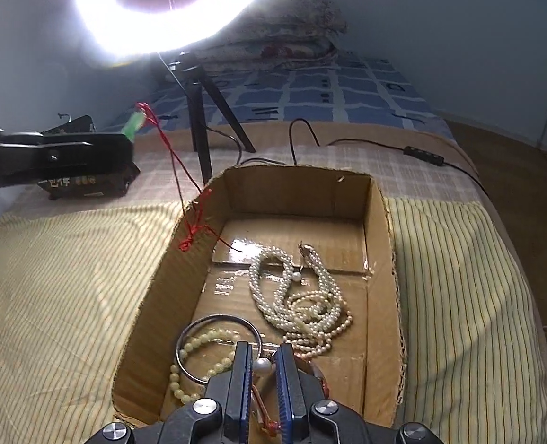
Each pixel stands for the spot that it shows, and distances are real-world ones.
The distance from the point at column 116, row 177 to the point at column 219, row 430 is 443 millimeters.
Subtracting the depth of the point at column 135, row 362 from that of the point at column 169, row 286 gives 56 millimeters.
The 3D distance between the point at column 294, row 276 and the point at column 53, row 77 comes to 866 millimeters.
